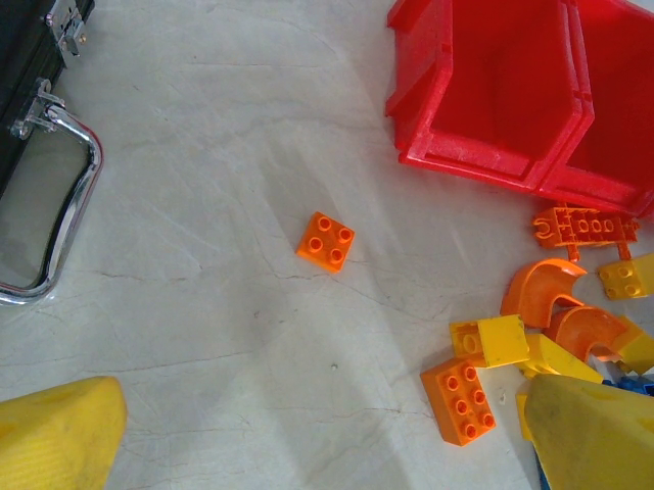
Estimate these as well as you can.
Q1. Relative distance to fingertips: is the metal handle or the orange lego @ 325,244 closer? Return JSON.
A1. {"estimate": "orange lego"}

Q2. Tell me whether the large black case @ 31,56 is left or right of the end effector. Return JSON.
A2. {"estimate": "left"}

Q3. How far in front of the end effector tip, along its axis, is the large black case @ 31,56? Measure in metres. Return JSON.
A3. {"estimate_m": 0.149}

